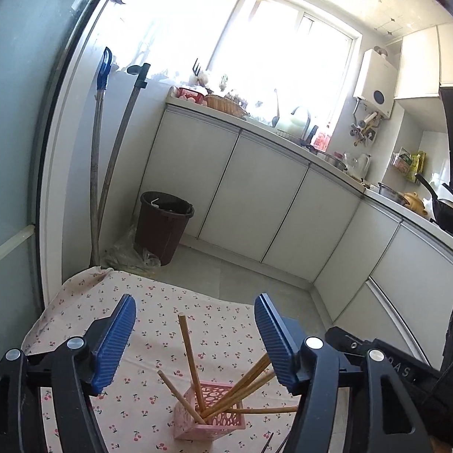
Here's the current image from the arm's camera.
The way the pink basket at pixel (187,428) must go, vertically in the frame, to land at the dark bin at pixel (164,214) is up.
Pushing the dark bin at pixel (164,214) to the pink basket at pixel (187,428) moves it, in depth from the camera, closer
